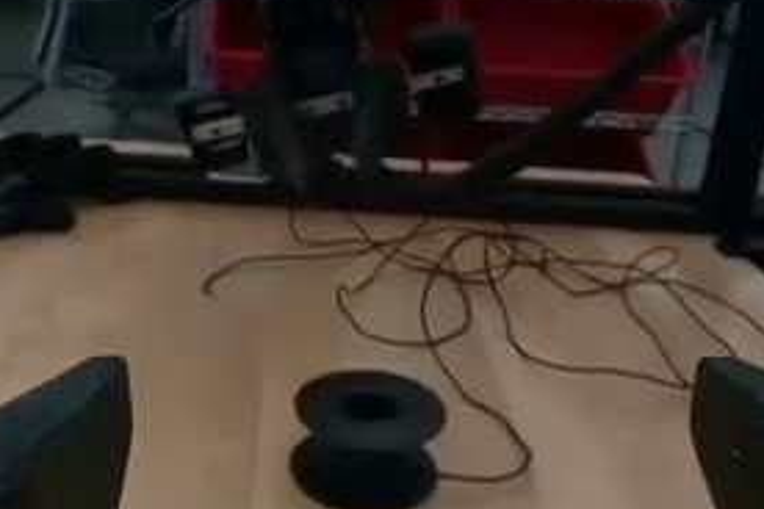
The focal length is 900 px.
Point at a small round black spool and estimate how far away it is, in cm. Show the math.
Location: (369, 413)
Opposite edges: (307, 436), (426, 448)
Span in the image = sqrt((426 - 307)^2 + (448 - 436)^2) = 120 px
Physical span: about 5.1 cm
Depth = focal length * physical span / span in the image = 900 * 5.1 / 120 = 38.2 cm
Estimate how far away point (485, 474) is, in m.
0.42
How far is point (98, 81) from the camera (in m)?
3.30
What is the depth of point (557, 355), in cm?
54.6
